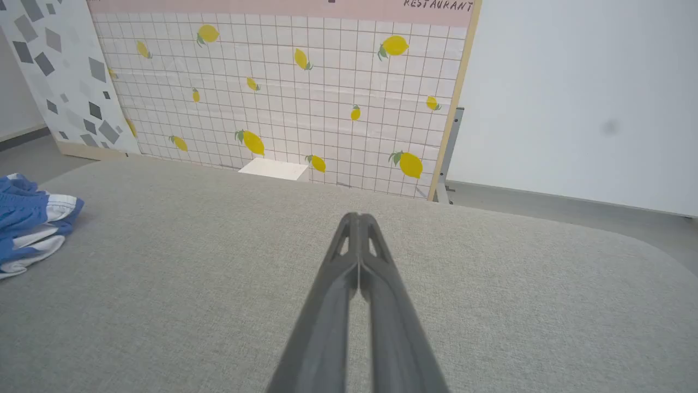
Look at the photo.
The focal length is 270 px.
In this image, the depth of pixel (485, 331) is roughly 24 centimeters.
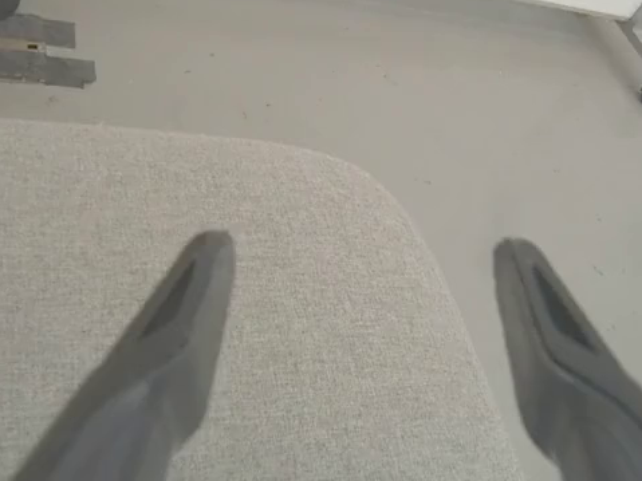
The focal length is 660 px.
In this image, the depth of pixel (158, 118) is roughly 78 centimeters.
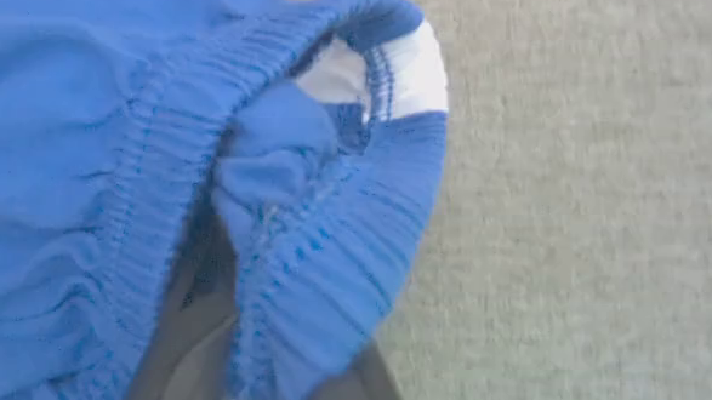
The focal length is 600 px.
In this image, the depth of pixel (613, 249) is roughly 14 centimeters.
